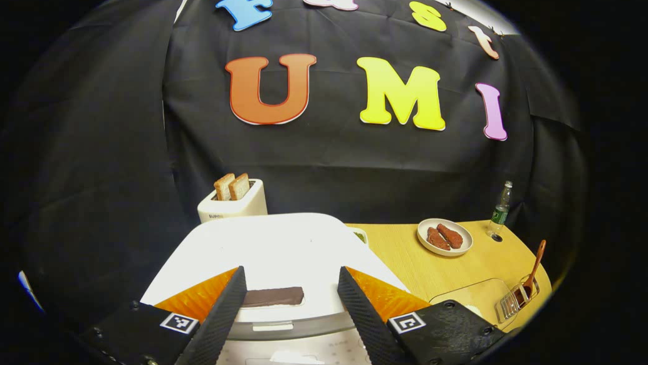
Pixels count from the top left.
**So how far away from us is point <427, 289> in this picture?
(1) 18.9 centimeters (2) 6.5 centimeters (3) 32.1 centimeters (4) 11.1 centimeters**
3

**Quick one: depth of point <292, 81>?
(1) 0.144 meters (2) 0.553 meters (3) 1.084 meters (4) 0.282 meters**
2

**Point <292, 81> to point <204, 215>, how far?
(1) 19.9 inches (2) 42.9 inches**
1

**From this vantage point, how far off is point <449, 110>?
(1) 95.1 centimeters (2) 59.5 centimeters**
2

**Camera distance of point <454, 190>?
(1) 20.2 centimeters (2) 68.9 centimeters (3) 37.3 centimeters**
2

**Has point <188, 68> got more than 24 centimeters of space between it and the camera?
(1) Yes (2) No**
1

